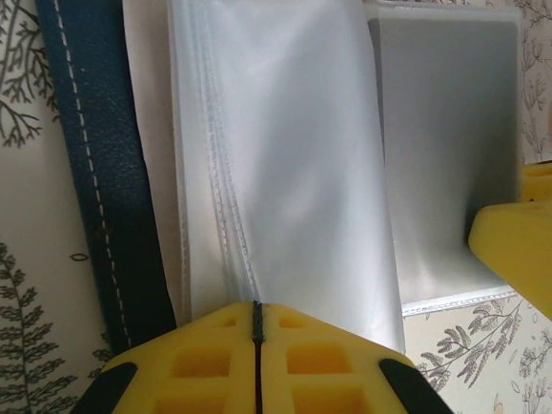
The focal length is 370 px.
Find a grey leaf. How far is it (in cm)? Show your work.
Pixel: (447, 147)
Edge pixels: (442, 5), (474, 303)
Size in pixels = √((474 − 442)² + (303 − 5)²) = 300 px
Physical size ≈ 10.0 cm
Distance from the camera = focal length × physical size / size in pixels = 370 × 10.0 / 300 = 12.3 cm
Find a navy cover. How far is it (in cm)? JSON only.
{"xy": [94, 147], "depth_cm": 7.6}
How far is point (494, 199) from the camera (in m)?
0.122
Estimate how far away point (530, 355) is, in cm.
21.4
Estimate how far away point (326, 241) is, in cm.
9.9
